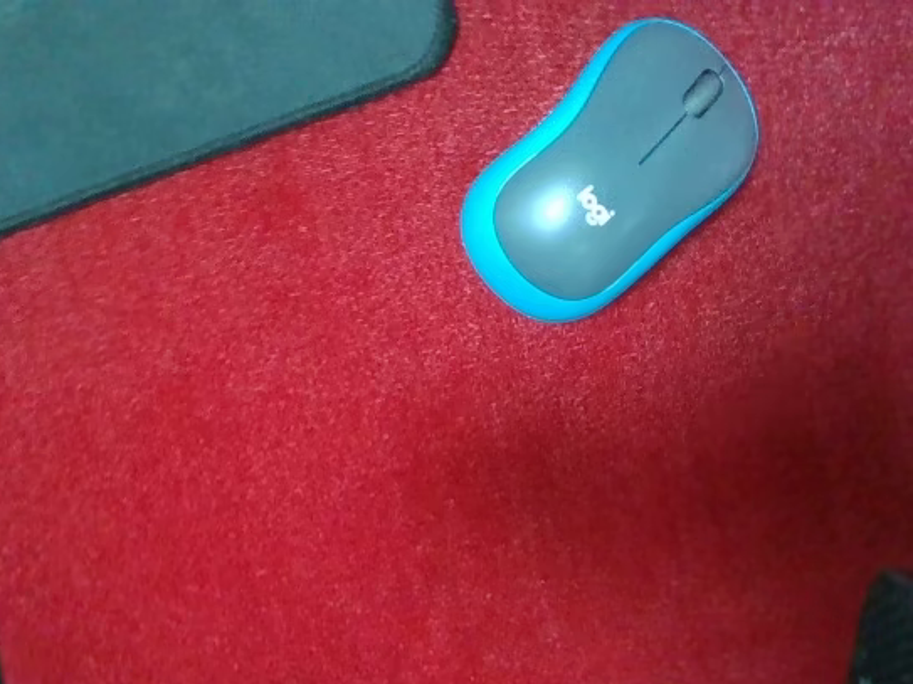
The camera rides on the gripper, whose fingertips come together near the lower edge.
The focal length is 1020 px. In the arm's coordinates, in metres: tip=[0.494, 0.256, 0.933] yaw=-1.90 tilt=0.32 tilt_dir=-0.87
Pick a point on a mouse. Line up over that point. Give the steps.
Mouse: at (649, 142)
Going straight down, the gripper lands at: (287, 428)
Gap right in the image ~ 0.097 m
Gap up in the image ~ 0.082 m
Image right, in the arm's axes = (cos(yaw), sin(yaw)) = (cos(-1.90), sin(-1.90)) = (-0.323, -0.946)
Image up, in the arm's axes = (-sin(yaw), cos(yaw)) = (0.946, -0.323)
Move = gap right * image right + gap up * image up = 0.097 * (-0.323, -0.946) + 0.082 * (0.946, -0.323) = (0.046, -0.118) m
Target = tip + move = (0.494, 0.256) + (0.046, -0.118) = (0.540, 0.138) m
Length of the move = sqrt(0.046**2 + (-0.118)**2) = 0.127 m
Already lined up (within 0.02 m)? 0.127 >= 0.02, so no
